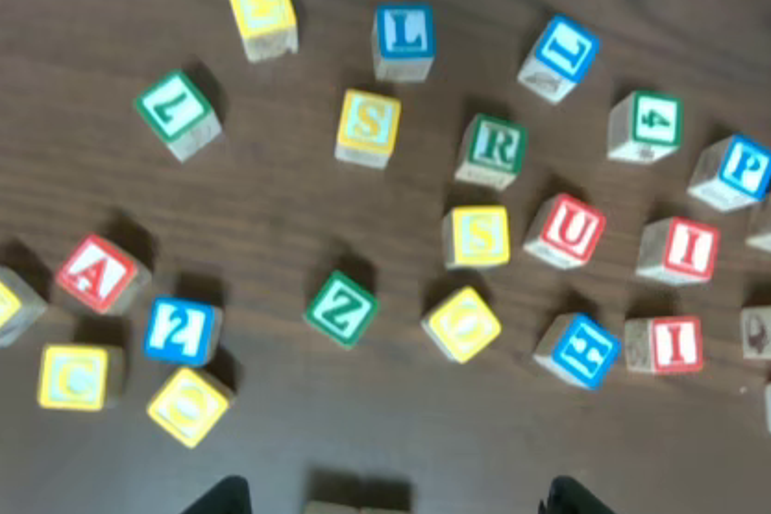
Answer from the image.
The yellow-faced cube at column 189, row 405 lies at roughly 12 inches from the camera.
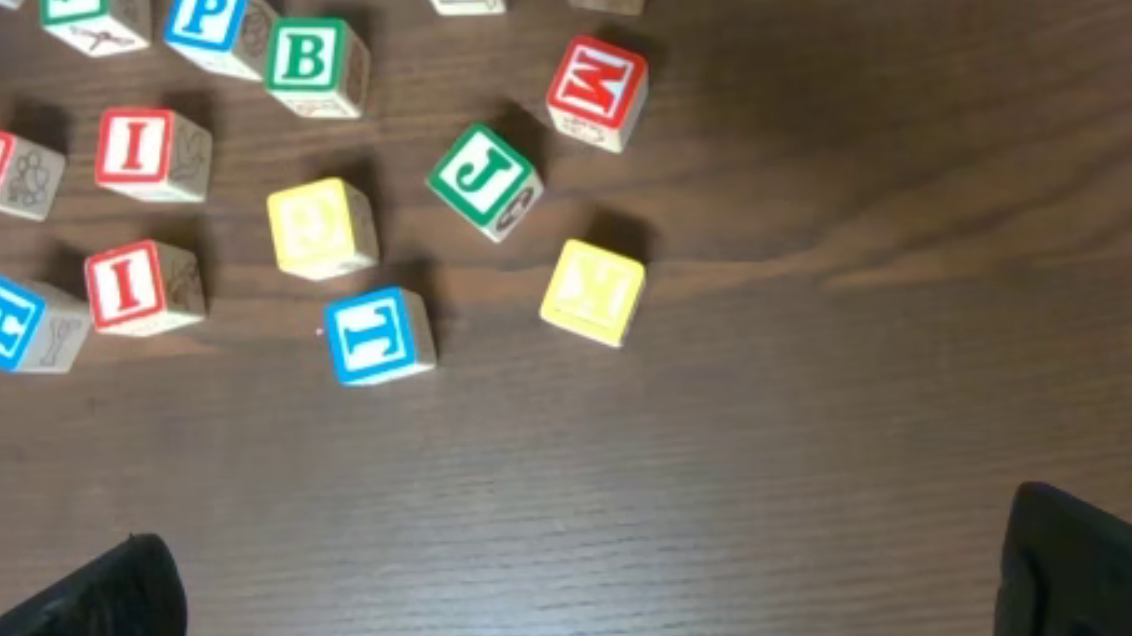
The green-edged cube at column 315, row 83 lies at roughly 12 inches from the camera.
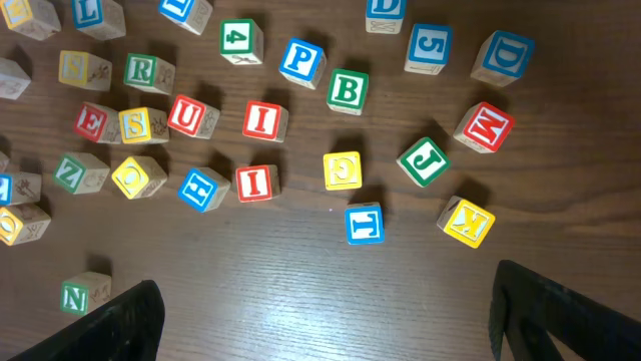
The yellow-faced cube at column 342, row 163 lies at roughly 11 inches from the camera.
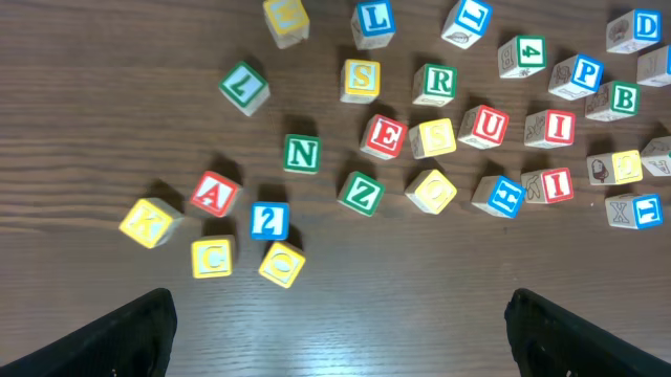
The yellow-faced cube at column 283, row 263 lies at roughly 11 inches from the camera.
